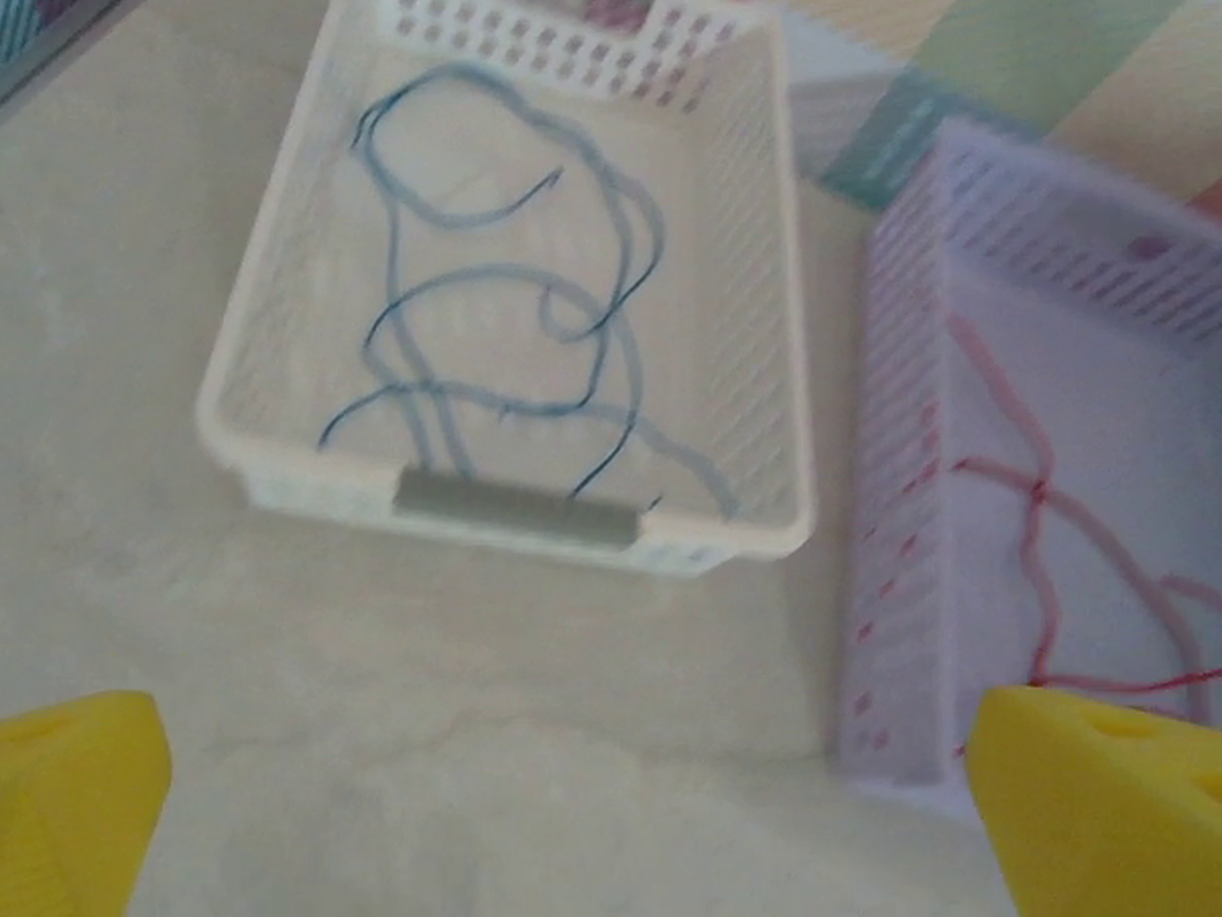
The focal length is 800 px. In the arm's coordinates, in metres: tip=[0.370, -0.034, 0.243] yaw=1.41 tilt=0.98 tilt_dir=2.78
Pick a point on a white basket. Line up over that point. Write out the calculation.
White basket: pixel (678, 98)
Going straight down, the gripper lands at: (383, 823)
Error right in the image ≈ 0.125 m
Error up in the image ≈ 0.365 m
Image right, in the arm's axes = (cos(yaw), sin(yaw)) = (cos(1.41), sin(1.41)) = (0.160, 0.987)
Image up, in the arm's axes = (-sin(yaw), cos(yaw)) = (-0.987, 0.160)
Move = error right × image right + error up × image up = 0.125 × (0.160, 0.987) + 0.365 × (-0.987, 0.160) = (-0.340, 0.182) m
Goal = tip + move = (0.370, -0.034) + (-0.340, 0.182) = (0.030, 0.148) m
Distance to move = √((-0.340)² + 0.182²) = 0.386 m
Lined up already (within 0.02 m)? 0.386 ≥ 0.02, so no
